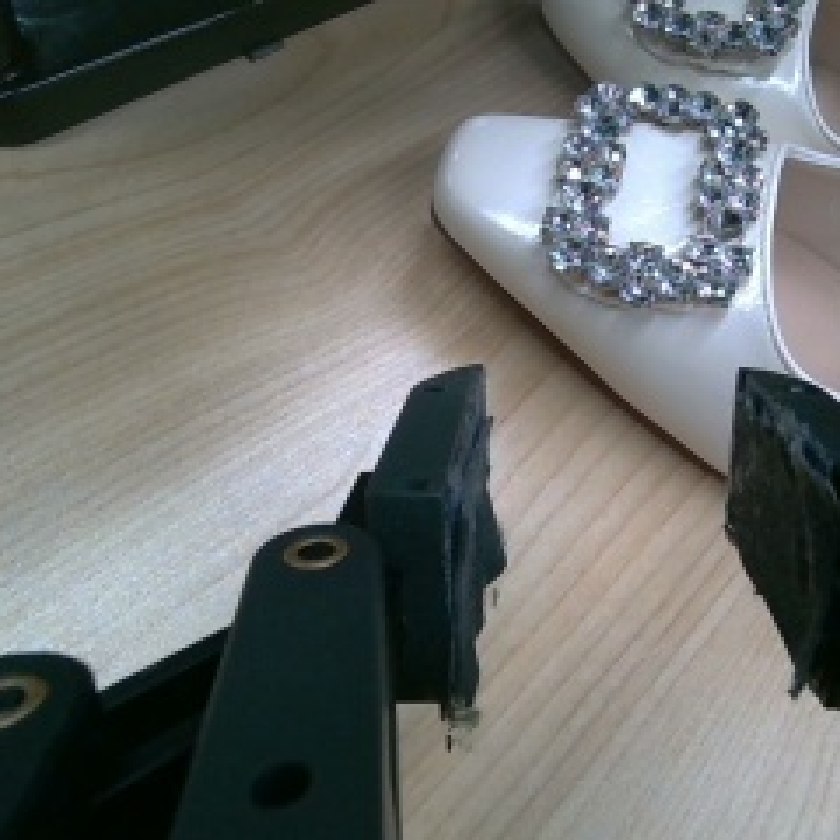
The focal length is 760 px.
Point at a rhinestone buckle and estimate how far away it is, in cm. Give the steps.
Location: (642, 274)
Opposite edges: (558, 172), (752, 220)
Size in pixels = √((752 − 558)² + (220 − 172)²) = 200 px
Actual size ≈ 4.0 cm
Depth = focal length × actual size / size in pixels = 760 × 4.0 / 200 = 15.2 cm
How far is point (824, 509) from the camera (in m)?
0.079
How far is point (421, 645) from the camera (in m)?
0.077
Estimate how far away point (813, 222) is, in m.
0.190
